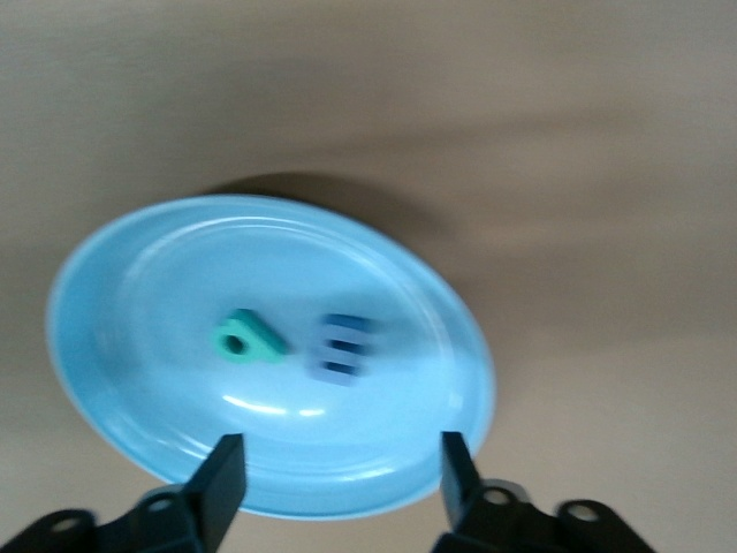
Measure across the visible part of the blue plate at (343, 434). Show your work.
Physical size ≈ 19.4 cm
Edge pixels: (57, 275), (485, 434)
Size in the image = √((485 - 57)² + (434 - 275)²) = 457 px
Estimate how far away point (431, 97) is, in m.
0.15
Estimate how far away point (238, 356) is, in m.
0.21
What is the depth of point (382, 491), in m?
0.24
